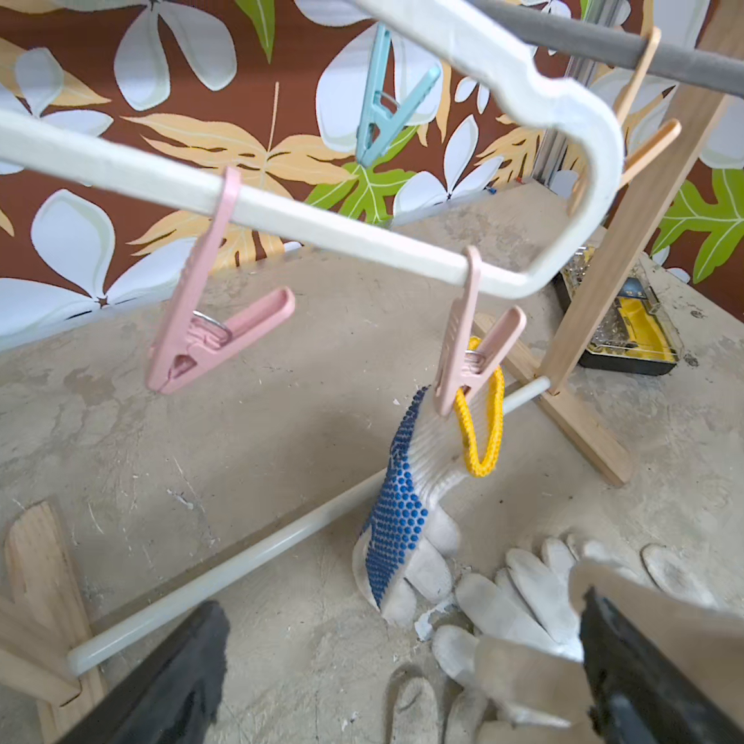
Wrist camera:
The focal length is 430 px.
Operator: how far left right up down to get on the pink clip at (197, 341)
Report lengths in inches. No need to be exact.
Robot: left 3; up 1
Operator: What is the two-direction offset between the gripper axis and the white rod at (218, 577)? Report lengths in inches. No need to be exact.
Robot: left 5; down 6
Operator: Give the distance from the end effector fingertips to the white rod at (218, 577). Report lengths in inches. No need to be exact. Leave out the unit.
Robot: 9
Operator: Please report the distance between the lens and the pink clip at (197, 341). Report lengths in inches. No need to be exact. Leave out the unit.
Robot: 6
